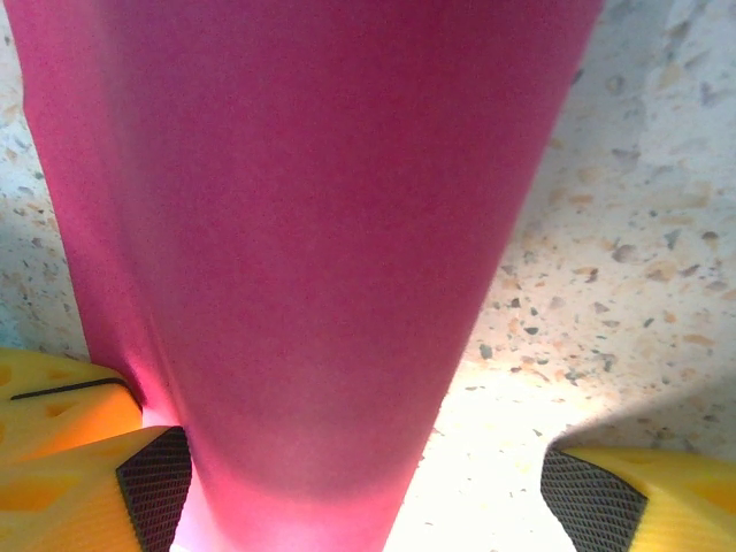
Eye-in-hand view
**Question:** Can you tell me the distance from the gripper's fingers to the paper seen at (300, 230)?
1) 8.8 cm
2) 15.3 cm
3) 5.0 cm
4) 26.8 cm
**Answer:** 3

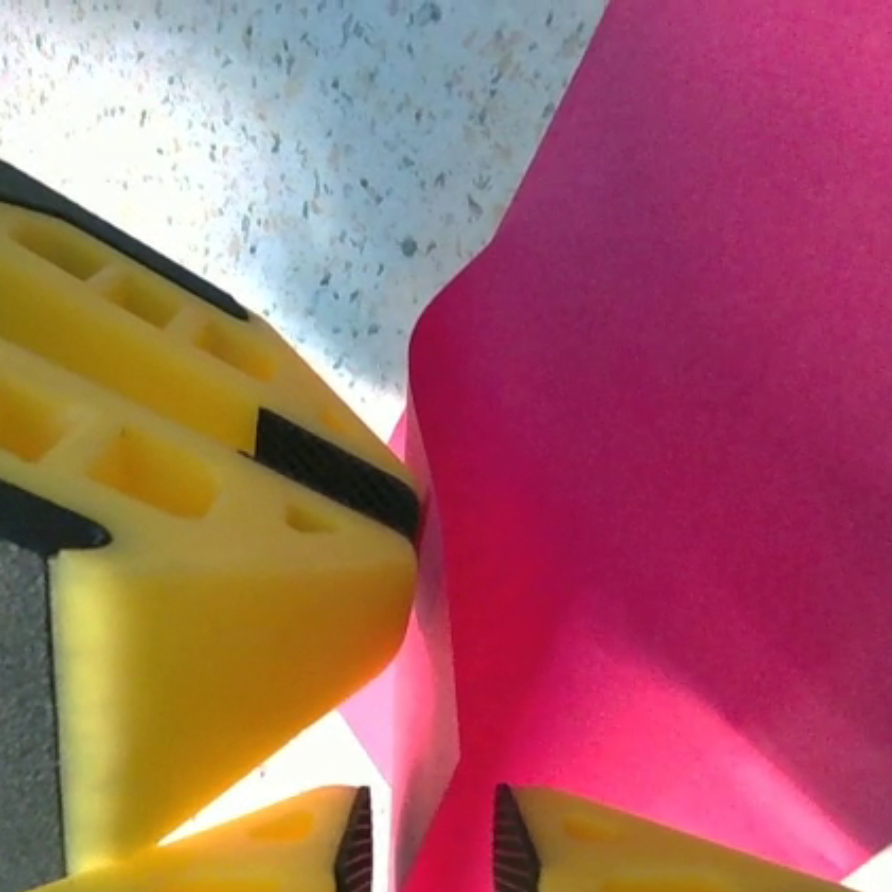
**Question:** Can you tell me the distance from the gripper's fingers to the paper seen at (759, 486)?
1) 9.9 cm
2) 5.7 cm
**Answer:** 2

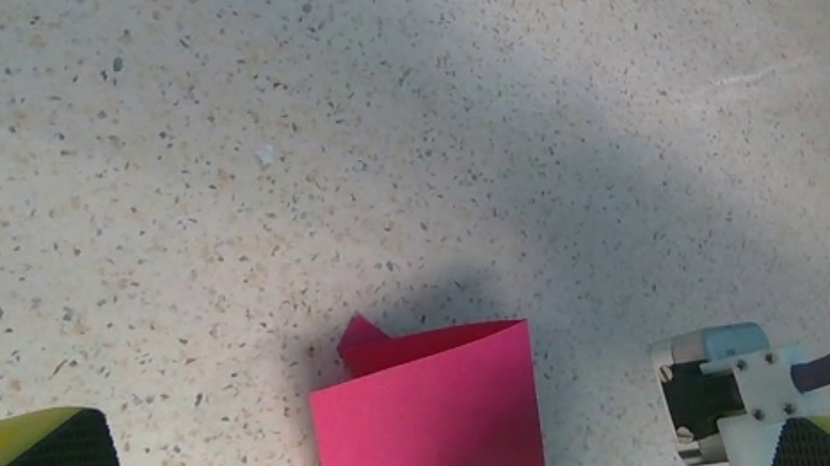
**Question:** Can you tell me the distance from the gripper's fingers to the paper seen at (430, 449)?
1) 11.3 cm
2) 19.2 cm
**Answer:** 2

